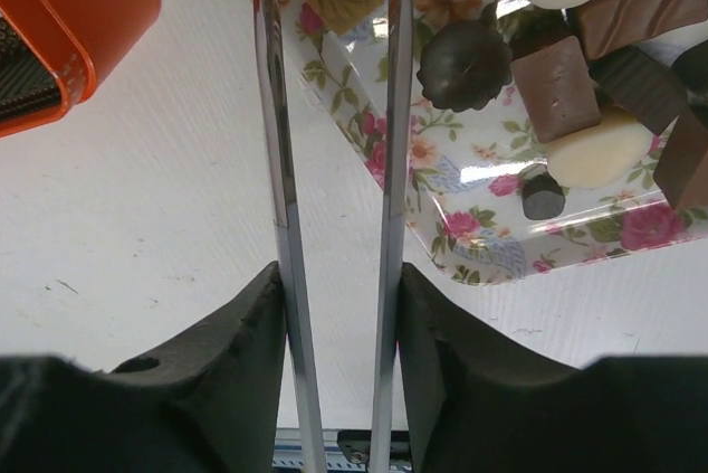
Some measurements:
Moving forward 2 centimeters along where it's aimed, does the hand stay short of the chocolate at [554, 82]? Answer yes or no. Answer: yes
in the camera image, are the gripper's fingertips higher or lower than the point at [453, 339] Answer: higher
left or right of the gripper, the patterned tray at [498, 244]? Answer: right
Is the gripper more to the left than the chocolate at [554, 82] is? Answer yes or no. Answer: yes
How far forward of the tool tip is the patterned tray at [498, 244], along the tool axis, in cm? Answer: 5.6 centimeters
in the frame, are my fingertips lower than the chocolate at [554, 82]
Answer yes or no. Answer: yes
